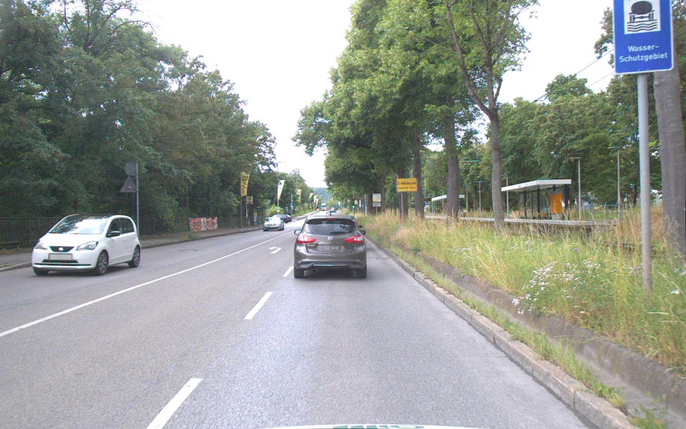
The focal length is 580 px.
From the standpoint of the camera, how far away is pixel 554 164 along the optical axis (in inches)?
1938

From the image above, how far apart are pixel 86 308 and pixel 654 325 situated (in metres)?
7.96

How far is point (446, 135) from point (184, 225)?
983 inches

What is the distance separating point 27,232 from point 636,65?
2245cm

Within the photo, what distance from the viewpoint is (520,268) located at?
27.1 ft

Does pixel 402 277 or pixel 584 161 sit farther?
pixel 584 161

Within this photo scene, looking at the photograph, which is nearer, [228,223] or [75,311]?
[75,311]

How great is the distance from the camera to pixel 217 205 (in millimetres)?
56291

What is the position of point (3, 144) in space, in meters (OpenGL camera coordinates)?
(-12.23, 2.24, -20.46)

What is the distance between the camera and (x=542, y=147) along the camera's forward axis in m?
49.2

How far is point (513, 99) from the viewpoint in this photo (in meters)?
58.7

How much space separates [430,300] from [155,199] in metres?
30.3

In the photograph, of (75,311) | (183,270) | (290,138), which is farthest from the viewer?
(290,138)

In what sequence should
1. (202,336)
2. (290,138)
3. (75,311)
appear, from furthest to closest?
(290,138), (75,311), (202,336)

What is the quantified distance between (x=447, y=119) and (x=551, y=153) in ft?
99.6

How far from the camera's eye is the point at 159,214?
121 ft

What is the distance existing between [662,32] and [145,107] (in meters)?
26.4

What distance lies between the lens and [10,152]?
896 inches

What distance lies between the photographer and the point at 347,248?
13185 mm

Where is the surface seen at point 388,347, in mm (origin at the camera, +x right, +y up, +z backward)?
(467, -1507, -6688)

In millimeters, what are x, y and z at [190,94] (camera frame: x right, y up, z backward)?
(-12220, 8601, -44689)

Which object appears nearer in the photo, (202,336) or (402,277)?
(202,336)

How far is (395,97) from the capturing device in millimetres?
19906
